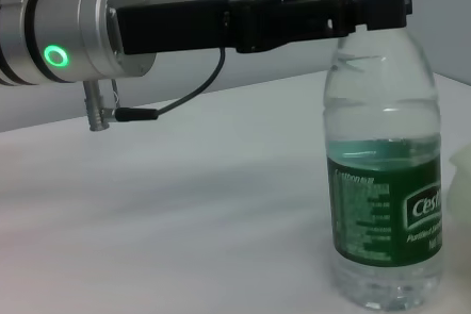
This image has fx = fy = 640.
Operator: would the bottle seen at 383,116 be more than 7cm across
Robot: no
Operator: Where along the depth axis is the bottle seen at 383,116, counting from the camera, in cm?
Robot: Close to 30.7cm.
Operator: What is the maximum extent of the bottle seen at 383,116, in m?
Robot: Around 0.146m long.
